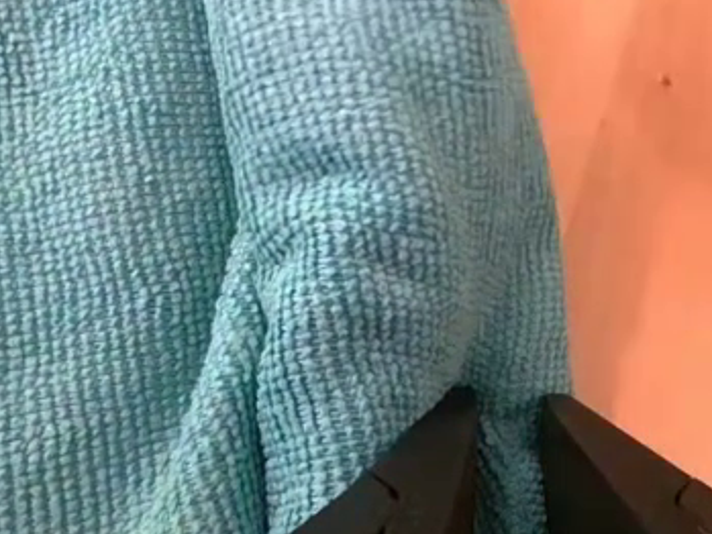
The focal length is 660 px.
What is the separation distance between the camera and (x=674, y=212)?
114mm

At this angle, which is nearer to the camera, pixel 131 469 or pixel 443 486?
pixel 443 486

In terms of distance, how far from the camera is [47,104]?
11.3cm

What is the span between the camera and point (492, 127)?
0.104 m

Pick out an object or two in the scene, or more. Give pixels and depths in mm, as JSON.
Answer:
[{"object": "teal cloth", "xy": [168, 225], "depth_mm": 110}]

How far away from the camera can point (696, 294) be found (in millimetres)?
112

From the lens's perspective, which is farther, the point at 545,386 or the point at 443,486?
the point at 545,386

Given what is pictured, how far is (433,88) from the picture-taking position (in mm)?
102

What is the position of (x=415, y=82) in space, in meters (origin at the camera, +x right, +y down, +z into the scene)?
(0.009, -0.028, 0.101)

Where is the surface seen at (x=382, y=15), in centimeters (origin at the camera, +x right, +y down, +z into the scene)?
(0.4, -3.8, 10.3)

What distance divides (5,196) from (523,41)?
88mm

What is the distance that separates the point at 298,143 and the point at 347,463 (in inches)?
1.83

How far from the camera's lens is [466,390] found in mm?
101

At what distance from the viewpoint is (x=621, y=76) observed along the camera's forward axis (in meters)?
0.118

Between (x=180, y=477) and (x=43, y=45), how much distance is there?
0.071m

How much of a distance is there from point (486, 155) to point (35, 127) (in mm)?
70

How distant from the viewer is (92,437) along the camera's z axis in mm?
103
